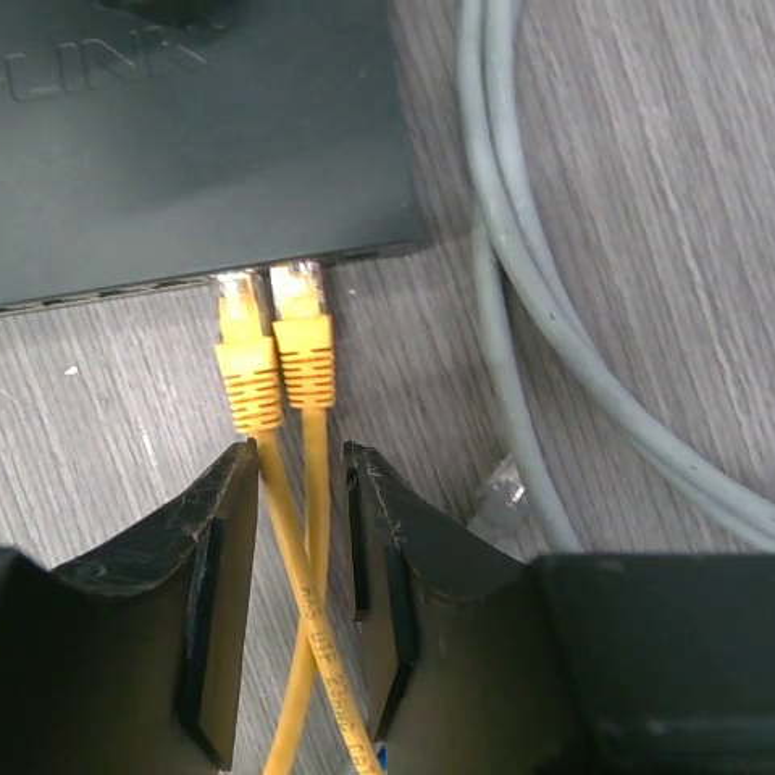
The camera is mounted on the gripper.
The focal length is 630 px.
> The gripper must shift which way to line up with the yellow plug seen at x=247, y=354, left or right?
Left
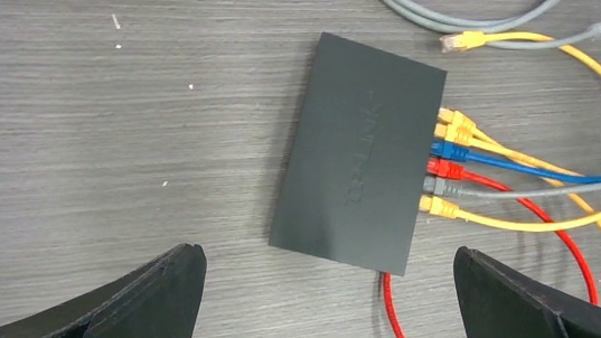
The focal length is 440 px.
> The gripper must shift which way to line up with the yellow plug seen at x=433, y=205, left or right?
Right
